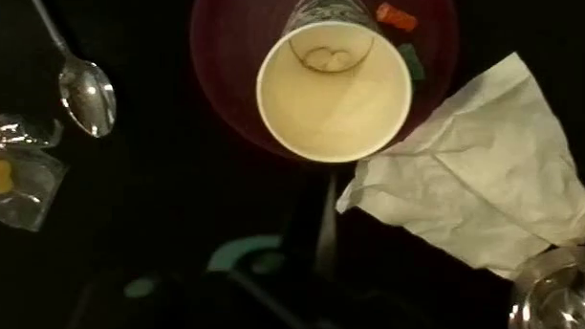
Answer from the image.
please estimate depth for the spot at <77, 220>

58.3 centimetres

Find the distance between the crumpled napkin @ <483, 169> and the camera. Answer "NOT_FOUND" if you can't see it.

54.3 centimetres

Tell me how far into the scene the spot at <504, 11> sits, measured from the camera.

48.1 centimetres

